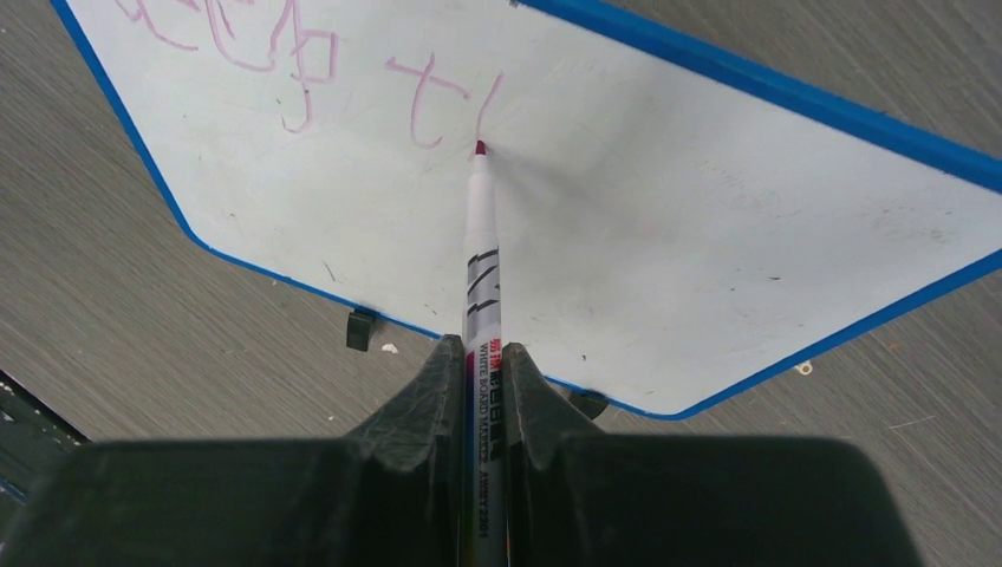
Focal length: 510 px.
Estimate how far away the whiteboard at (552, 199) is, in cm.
17.9
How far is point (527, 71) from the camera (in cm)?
13.6
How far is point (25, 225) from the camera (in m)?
0.317
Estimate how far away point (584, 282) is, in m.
0.213
